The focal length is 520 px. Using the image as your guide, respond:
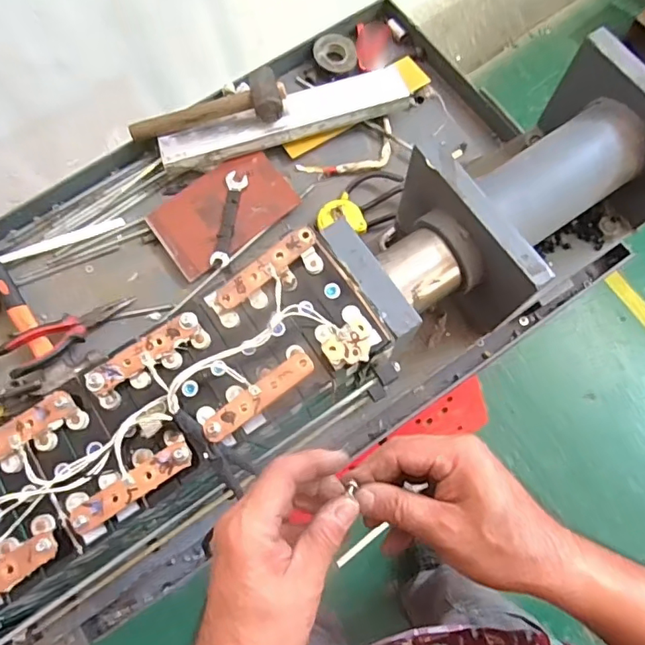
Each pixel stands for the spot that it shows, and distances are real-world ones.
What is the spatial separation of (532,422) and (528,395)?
73 mm

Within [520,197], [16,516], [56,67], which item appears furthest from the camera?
[56,67]

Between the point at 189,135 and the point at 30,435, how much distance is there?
0.55m

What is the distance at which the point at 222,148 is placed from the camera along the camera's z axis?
0.82 m

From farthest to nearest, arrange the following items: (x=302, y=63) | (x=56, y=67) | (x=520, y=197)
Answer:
(x=56, y=67) > (x=302, y=63) > (x=520, y=197)

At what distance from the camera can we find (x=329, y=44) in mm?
887

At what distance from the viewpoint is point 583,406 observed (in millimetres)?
1428

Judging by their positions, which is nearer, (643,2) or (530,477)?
(530,477)

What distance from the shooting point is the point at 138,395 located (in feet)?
1.50

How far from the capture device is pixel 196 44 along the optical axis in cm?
126.7

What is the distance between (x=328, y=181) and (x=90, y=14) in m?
0.71

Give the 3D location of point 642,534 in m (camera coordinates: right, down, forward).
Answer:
(0.819, 0.544, 1.331)

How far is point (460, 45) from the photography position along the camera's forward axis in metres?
1.70

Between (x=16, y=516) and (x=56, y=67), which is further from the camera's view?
(x=56, y=67)

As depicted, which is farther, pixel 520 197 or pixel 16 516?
pixel 520 197

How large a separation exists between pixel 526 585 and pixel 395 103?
0.74 meters

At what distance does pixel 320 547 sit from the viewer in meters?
0.32

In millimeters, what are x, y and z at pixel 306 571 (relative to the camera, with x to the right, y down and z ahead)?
(-9, 150, 314)

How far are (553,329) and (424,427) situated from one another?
54.7 centimetres

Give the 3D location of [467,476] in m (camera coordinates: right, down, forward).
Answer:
(0.089, 0.095, 0.319)

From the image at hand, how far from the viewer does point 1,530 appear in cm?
42.9

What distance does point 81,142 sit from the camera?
1382 mm

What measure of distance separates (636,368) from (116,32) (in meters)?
1.58
